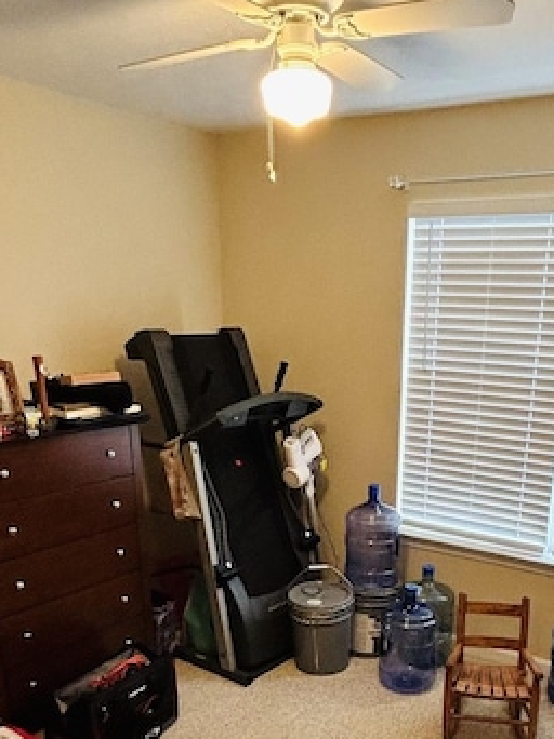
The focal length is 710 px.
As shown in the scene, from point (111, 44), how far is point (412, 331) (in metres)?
1.51

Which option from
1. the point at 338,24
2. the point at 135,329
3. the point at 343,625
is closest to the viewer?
the point at 338,24

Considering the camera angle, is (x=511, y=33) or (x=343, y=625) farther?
(x=343, y=625)

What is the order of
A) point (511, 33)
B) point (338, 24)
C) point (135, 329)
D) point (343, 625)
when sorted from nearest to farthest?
point (338, 24)
point (511, 33)
point (343, 625)
point (135, 329)

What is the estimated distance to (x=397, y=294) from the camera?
131 inches

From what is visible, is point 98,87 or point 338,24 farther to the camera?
point 98,87

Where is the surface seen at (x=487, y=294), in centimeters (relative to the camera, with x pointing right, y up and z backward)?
(89, 27, -308)

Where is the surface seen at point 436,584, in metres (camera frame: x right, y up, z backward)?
(0.76, -1.03, -3.19)

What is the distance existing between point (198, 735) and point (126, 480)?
40.8 inches

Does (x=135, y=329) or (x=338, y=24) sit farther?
(x=135, y=329)

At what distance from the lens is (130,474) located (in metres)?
2.89

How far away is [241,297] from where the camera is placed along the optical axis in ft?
12.7

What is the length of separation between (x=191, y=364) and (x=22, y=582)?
1235 mm

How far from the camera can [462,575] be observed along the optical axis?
316 centimetres

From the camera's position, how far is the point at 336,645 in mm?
2977

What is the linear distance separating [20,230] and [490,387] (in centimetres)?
197

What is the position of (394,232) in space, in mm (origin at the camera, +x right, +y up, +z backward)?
(530, 531, -3315)

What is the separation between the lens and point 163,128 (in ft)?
12.0

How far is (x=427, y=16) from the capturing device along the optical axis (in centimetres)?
177

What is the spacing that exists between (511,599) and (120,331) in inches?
85.2

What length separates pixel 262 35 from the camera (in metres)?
2.37

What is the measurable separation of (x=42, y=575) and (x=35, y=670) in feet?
1.17

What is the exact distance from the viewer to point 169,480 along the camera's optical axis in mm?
3100
